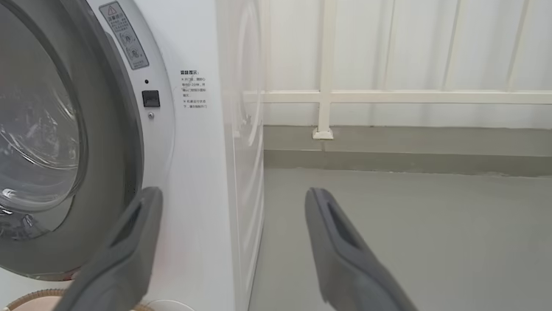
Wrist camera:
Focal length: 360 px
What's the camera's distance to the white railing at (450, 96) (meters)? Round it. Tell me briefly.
It's roughly 1.3 m from the lens.
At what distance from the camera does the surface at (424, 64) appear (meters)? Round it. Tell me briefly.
The camera is 1.3 m from the surface at (424, 64).
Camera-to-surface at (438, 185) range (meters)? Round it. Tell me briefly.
The camera is 1.2 m from the surface at (438, 185).
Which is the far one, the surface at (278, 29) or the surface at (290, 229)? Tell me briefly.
Farther: the surface at (278, 29)
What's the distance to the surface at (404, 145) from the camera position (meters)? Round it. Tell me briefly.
Maybe 1.3 m.
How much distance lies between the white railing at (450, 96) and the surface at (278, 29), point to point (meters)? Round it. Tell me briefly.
0.6 m or so.
